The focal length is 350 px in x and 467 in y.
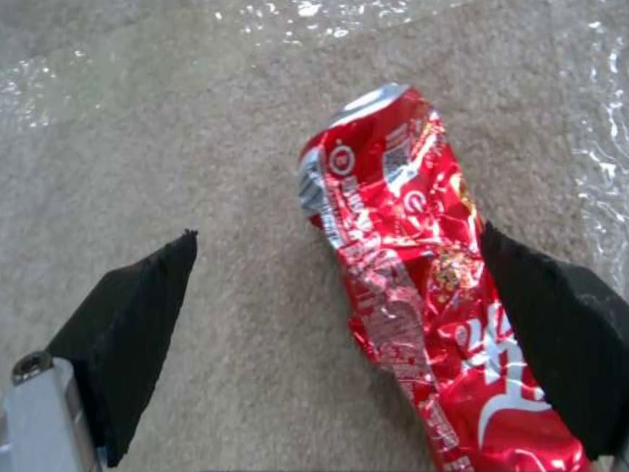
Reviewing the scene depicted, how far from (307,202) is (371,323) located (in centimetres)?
4.6

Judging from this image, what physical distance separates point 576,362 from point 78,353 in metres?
0.112

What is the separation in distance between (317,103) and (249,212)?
59mm

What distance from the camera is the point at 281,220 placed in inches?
7.69

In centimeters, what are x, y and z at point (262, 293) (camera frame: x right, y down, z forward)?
(-2.9, 2.4, 19.3)

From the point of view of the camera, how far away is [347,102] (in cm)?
19.2

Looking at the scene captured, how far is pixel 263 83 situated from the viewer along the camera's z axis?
0.206 m

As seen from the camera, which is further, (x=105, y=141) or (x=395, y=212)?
(x=105, y=141)

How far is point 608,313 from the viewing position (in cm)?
7.9

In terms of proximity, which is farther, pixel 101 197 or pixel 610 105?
pixel 101 197

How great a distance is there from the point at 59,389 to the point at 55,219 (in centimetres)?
21.1

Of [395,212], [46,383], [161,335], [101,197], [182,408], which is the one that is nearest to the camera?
[46,383]

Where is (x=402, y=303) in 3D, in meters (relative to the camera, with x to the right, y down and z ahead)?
(0.034, 0.019, 0.136)

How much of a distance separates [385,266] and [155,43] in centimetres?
18.9

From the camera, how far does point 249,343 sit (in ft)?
0.630

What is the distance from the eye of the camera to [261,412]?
0.186m

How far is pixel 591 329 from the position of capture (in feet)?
0.261

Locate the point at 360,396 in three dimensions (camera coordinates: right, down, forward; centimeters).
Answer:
(2.3, 6.1, 17.5)

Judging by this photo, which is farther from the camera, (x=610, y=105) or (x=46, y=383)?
(x=610, y=105)

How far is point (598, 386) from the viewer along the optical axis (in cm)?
7.8

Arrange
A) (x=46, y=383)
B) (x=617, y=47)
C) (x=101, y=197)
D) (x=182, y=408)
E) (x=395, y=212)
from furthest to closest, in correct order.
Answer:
1. (x=101, y=197)
2. (x=182, y=408)
3. (x=617, y=47)
4. (x=395, y=212)
5. (x=46, y=383)

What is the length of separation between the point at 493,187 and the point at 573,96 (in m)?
0.047

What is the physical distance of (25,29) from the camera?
25.5 cm
